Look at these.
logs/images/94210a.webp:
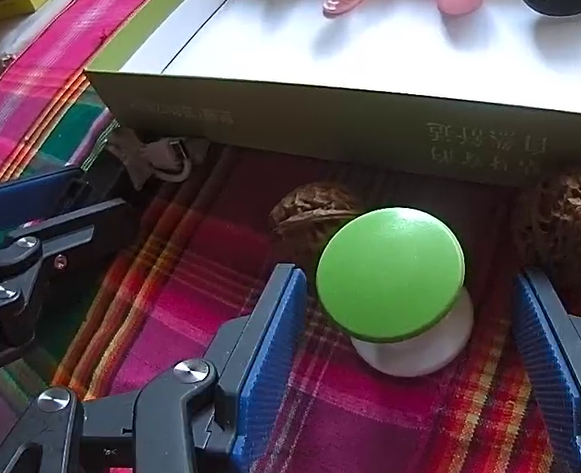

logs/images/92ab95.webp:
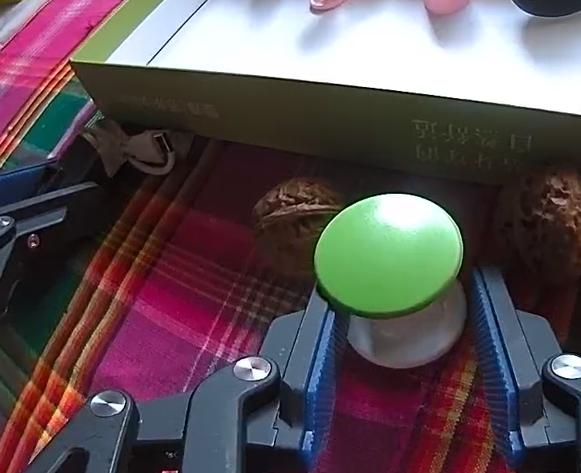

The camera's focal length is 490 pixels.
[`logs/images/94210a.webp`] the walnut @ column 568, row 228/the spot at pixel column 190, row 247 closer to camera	The walnut @ column 568, row 228
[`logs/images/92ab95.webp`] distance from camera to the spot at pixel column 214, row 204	17 cm
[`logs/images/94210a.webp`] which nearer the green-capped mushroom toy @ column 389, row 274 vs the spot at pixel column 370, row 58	The green-capped mushroom toy @ column 389, row 274
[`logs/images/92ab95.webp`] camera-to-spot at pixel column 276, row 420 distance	8 cm
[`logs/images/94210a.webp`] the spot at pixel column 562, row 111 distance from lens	10 cm
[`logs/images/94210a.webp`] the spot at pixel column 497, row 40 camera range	17 cm
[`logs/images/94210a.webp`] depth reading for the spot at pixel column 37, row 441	7 cm
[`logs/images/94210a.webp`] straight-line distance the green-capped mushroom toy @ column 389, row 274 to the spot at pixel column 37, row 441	8 cm
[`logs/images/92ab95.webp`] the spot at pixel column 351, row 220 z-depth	11 cm
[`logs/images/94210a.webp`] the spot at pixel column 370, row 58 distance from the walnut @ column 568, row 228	12 cm
